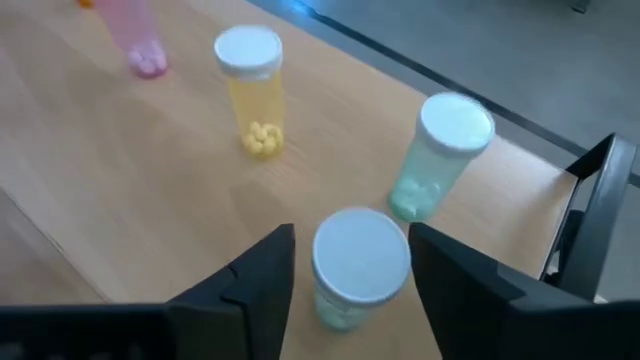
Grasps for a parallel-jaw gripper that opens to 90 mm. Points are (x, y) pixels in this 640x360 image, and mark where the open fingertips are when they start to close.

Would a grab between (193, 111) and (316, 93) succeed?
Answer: Yes

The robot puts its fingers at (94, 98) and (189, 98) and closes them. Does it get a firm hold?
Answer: No

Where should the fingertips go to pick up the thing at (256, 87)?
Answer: [[203, 108], [307, 96]]

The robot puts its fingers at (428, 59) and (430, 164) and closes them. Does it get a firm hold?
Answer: No

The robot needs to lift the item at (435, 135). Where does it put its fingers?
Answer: [[379, 141], [482, 197]]

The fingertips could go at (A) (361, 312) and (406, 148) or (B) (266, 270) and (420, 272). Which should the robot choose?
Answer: B

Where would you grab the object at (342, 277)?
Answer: [[282, 250], [414, 319]]

